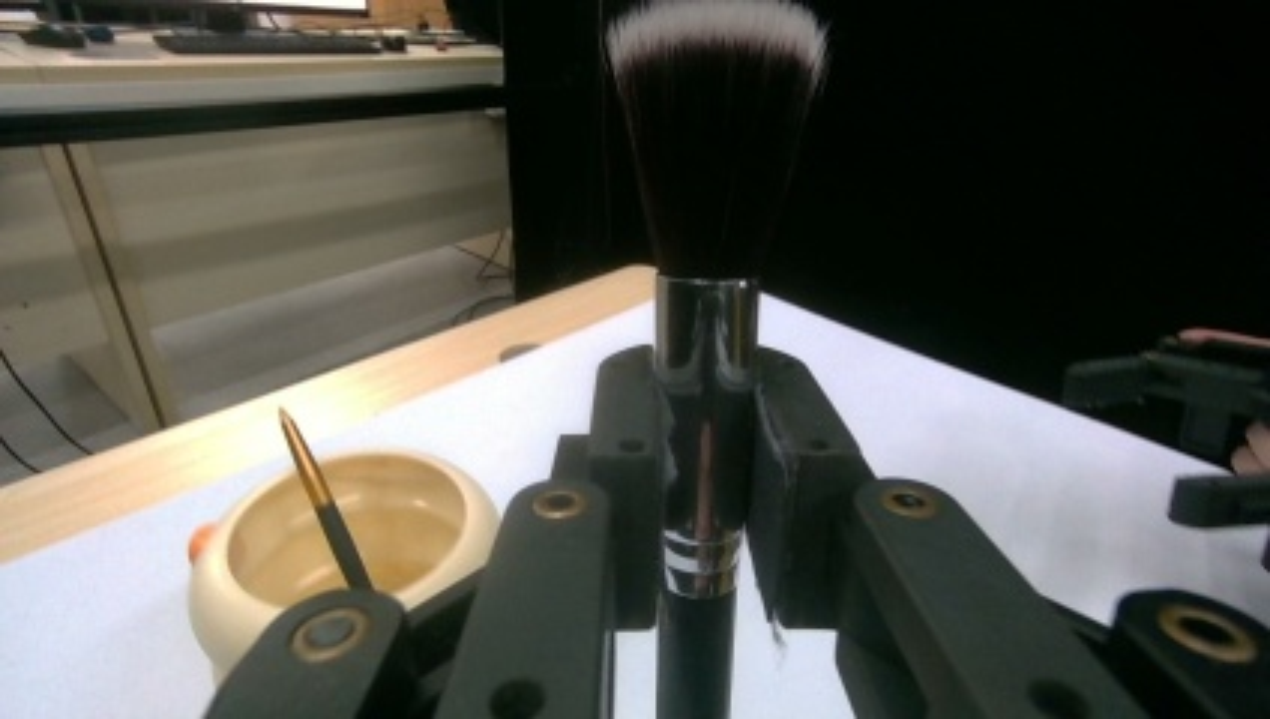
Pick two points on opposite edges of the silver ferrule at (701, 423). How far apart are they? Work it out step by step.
Real span ~ 4.5 cm
Endpoints: (694, 597), (708, 280)
Apparent span = sqrt((708 - 694)**2 + (597 - 280)**2) = 317 px
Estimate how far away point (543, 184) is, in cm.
144.5
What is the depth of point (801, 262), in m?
1.173
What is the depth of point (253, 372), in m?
1.613
